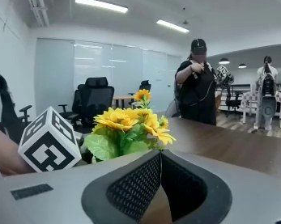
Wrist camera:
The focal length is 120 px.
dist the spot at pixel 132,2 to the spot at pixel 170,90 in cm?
391
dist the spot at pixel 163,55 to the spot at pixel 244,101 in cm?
380
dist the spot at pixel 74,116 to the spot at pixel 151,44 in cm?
396
